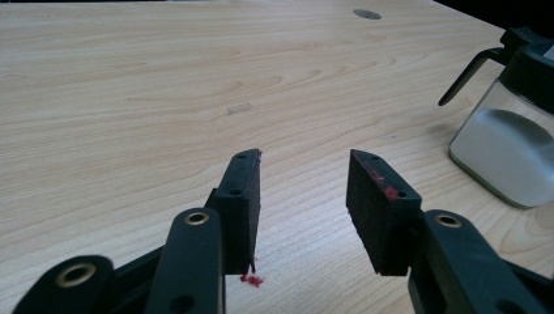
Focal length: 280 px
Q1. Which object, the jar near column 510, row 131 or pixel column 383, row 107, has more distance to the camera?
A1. Measured from the camera, the farther of the jar near column 510, row 131 and pixel column 383, row 107 is pixel column 383, row 107.

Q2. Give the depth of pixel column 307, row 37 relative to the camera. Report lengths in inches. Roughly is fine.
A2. Pixel column 307, row 37 appears at a camera distance of 15 in.

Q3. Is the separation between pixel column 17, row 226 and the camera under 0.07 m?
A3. No

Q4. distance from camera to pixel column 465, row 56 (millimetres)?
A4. Pixel column 465, row 56 lies at roughly 396 mm from the camera.

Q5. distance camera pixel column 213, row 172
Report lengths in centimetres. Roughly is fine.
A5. The distance from the camera to pixel column 213, row 172 is 19 cm.

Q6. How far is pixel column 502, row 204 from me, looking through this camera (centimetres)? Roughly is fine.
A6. The estimated depth of pixel column 502, row 204 from the camera is 20 cm.

